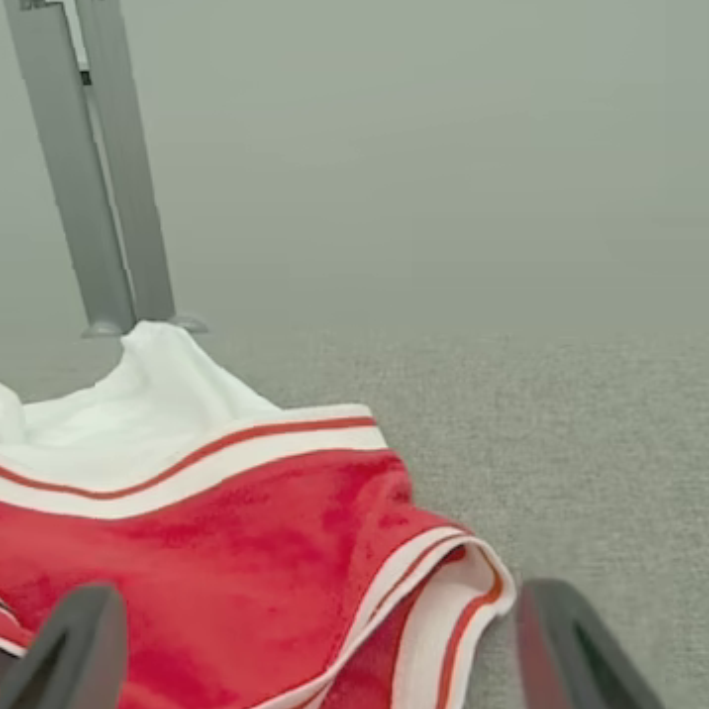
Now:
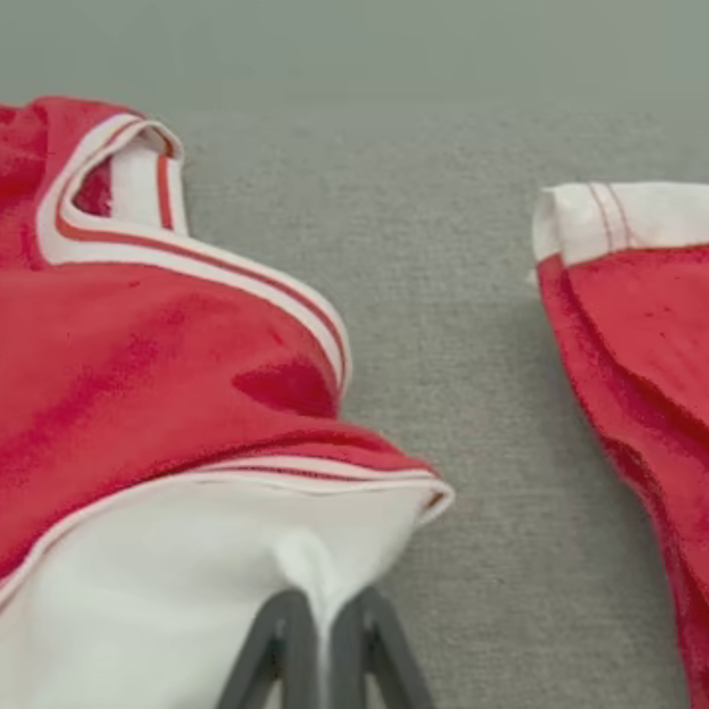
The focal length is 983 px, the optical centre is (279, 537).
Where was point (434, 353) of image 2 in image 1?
out of view
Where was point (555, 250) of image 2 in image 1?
out of view
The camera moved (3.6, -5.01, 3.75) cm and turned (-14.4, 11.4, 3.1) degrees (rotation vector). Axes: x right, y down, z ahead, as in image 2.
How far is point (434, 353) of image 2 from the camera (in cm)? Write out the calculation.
Same point in image 1: out of view, so can't triangulate
Depth: about 26.4 cm
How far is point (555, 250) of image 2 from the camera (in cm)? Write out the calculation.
Same point in image 1: out of view, so can't triangulate
Depth: about 24.3 cm
